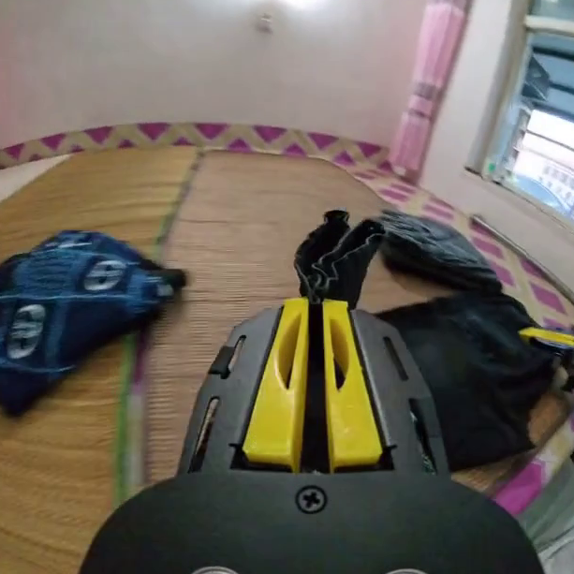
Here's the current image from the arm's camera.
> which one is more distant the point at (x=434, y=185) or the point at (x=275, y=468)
the point at (x=434, y=185)
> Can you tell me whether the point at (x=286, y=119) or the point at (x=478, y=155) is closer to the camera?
the point at (x=478, y=155)
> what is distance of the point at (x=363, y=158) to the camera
~209 centimeters
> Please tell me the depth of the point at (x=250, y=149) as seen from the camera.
~187 centimeters
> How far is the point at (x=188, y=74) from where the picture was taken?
~140 centimeters
